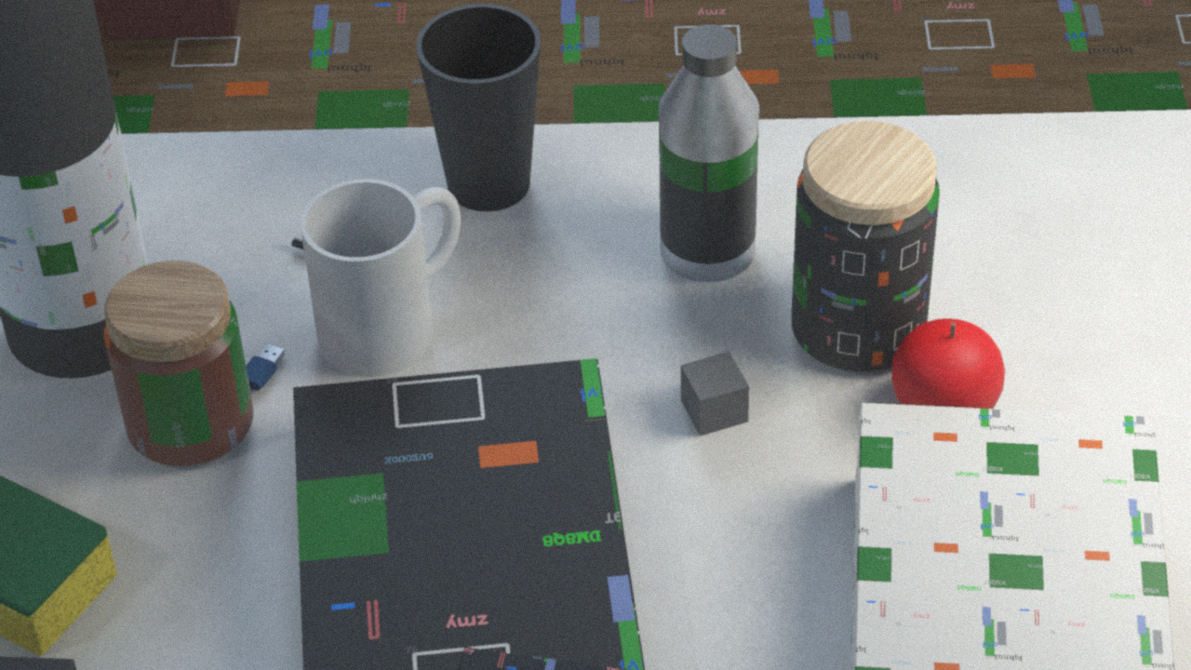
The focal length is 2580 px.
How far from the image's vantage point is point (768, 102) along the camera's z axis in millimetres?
2627

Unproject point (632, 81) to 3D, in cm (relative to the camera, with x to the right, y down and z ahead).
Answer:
(3.8, -26.1, 265.6)

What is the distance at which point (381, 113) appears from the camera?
2630 millimetres

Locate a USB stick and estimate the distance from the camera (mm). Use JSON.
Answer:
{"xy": [263, 366], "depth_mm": 1467}

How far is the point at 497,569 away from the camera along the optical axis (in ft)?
4.35

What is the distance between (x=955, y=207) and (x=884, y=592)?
14.07 inches

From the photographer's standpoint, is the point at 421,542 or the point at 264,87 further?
the point at 264,87

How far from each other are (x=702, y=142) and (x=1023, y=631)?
34.5cm

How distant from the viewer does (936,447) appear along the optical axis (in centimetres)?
133.8

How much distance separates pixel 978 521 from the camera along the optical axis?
4.272ft

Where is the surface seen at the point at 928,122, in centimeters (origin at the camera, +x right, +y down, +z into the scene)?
(20.7, -13.3, 161.1)

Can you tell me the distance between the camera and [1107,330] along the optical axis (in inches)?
58.28

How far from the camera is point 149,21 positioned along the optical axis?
2.70m

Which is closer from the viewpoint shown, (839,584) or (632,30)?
(839,584)

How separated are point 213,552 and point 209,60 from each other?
1.39m

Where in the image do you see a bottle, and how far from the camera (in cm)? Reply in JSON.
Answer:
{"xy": [708, 161], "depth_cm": 144.8}

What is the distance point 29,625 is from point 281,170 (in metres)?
0.39

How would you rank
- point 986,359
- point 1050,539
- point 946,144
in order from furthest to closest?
point 946,144 → point 986,359 → point 1050,539

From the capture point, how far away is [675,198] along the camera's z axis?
1478mm
